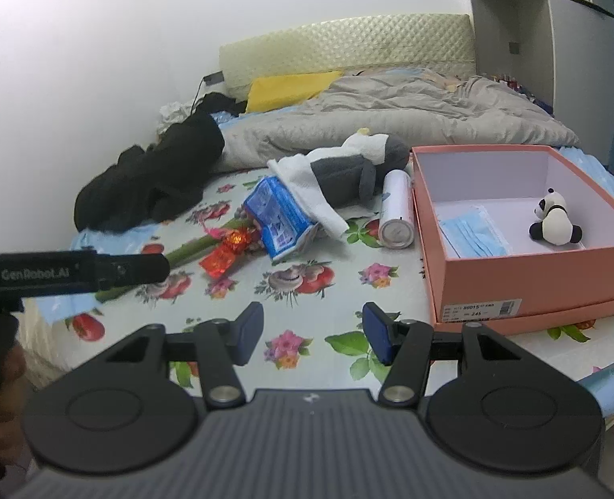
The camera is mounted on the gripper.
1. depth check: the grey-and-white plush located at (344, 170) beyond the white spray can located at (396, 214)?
yep
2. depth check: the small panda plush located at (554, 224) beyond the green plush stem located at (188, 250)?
nope
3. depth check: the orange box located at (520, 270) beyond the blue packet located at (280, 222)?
nope
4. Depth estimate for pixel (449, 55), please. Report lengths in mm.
1555 mm.
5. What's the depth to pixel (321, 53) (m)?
I'd estimate 1.752 m.
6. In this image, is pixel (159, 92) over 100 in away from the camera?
nope
